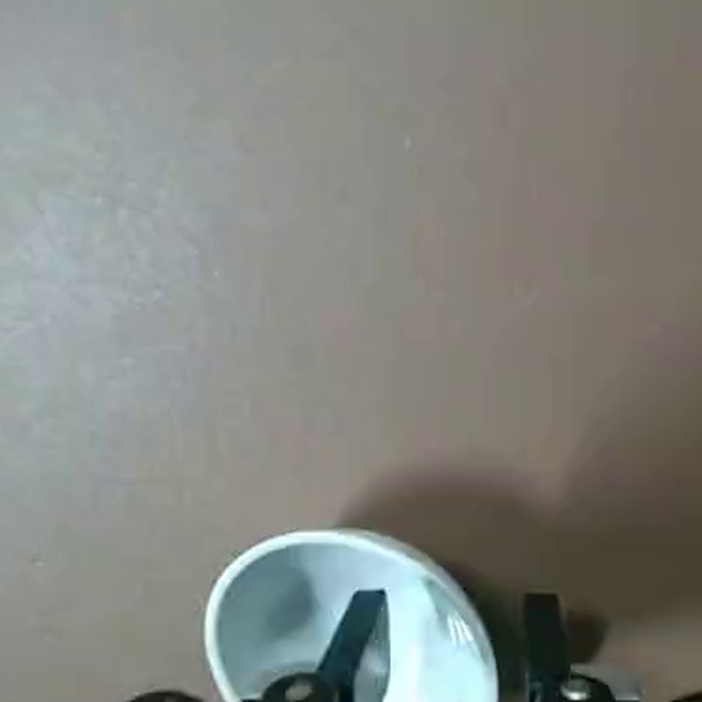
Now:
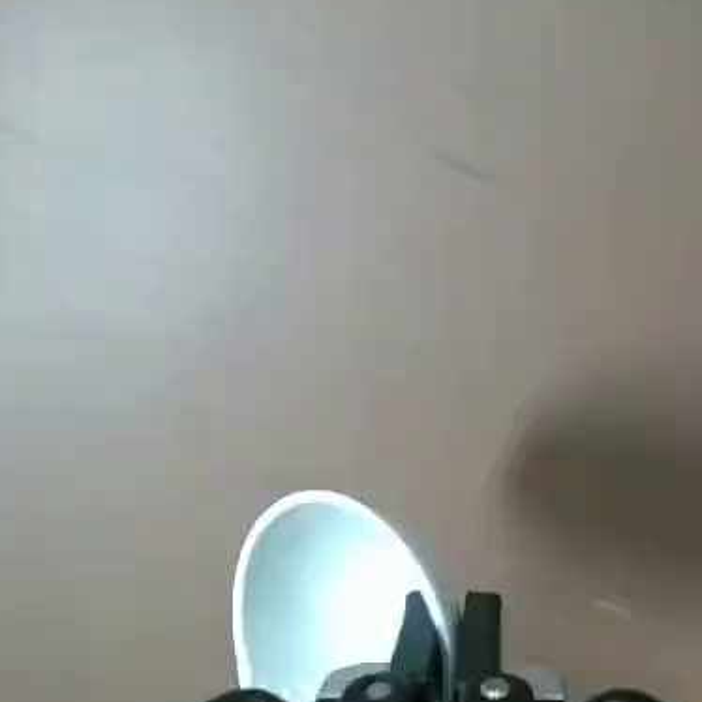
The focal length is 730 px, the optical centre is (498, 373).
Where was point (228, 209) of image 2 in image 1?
out of view
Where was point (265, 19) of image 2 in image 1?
out of view
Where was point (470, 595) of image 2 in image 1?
on the gripper
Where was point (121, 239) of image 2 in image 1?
out of view
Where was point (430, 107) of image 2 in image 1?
out of view
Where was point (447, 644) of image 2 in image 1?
on the gripper
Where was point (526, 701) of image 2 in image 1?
on the gripper
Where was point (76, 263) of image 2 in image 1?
out of view
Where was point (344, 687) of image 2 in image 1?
on the gripper
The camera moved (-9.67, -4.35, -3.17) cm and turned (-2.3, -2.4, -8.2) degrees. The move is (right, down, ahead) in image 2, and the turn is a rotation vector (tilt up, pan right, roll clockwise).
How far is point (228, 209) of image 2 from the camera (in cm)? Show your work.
In image 1: out of view, so can't triangulate
Depth by eye ≈ 20.4 cm
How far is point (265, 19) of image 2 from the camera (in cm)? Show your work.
In image 1: out of view, so can't triangulate
Depth by eye ≈ 18.4 cm
